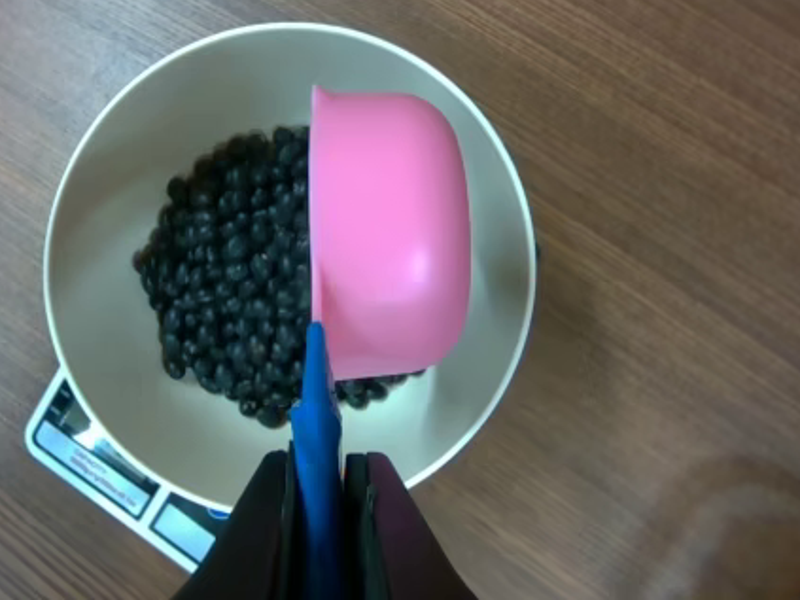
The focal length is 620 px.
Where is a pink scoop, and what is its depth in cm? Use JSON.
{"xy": [388, 214], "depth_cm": 12.9}
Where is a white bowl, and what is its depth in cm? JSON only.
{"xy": [229, 88], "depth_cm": 23.9}
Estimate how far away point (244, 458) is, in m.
0.233
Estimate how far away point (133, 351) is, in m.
0.246
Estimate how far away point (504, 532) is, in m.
0.292
